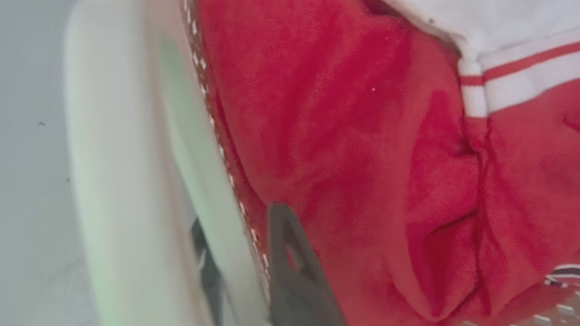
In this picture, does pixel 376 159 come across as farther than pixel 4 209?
No

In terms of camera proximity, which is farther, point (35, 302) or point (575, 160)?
point (35, 302)

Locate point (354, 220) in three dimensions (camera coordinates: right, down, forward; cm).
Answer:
(2.5, 2.2, 16.6)

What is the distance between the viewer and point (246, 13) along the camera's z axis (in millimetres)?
175

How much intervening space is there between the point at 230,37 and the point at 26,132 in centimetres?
12.0

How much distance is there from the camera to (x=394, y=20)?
0.583 feet

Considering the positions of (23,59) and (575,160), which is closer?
(575,160)

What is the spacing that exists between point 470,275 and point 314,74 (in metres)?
0.100

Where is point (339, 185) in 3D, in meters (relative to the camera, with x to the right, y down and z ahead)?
(0.019, 0.009, 0.170)

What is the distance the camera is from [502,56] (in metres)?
0.166

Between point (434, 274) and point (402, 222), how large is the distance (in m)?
0.031

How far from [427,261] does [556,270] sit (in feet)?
0.170

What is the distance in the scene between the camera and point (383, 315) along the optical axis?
6.90 inches

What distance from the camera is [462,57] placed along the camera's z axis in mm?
168

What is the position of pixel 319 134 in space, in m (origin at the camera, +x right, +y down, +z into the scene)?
(0.011, -0.011, 0.173)

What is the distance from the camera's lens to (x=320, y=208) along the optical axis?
0.173 metres

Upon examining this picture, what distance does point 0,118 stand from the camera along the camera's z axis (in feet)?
0.677

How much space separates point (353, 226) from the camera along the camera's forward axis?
0.167 metres

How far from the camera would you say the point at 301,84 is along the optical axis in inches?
6.90

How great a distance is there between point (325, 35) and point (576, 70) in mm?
94

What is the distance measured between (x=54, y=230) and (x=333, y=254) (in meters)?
0.149
